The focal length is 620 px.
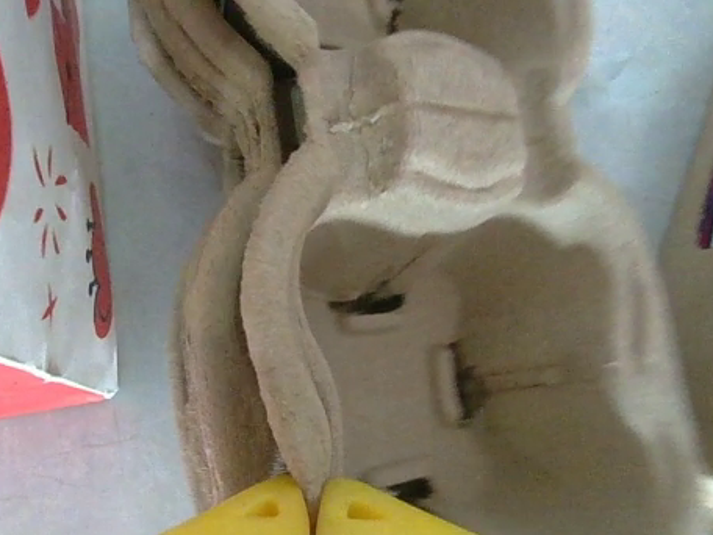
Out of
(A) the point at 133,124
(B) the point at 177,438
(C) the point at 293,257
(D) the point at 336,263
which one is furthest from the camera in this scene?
(A) the point at 133,124

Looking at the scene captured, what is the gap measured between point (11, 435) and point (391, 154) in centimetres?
12.8

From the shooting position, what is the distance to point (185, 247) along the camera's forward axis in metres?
0.18

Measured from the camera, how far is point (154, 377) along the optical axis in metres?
0.17

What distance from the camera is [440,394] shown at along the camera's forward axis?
16.7 centimetres

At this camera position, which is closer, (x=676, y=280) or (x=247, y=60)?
(x=247, y=60)

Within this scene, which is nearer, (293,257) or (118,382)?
(293,257)

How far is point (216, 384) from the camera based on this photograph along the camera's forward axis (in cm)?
10.7

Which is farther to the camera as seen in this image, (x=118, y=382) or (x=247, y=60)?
(x=118, y=382)

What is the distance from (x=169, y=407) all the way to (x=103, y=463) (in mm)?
23

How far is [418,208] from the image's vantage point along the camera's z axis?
0.405 ft

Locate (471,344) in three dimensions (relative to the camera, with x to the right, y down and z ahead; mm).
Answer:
(31, 21, 167)

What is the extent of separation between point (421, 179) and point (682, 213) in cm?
12.8

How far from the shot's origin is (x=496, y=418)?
6.30 inches

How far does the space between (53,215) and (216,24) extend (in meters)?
0.05

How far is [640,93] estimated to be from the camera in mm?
225

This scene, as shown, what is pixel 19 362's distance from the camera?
9.6 cm

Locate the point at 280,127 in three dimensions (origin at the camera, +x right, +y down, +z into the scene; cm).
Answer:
(-1.5, -2.8, 12.4)

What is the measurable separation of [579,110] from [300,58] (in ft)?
0.46

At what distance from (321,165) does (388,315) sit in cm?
7.0

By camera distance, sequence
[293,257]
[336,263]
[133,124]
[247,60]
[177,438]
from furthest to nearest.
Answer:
[133,124], [177,438], [336,263], [247,60], [293,257]

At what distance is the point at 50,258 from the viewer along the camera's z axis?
11.1cm

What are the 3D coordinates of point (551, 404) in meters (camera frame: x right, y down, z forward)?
(0.047, 0.033, 0.151)
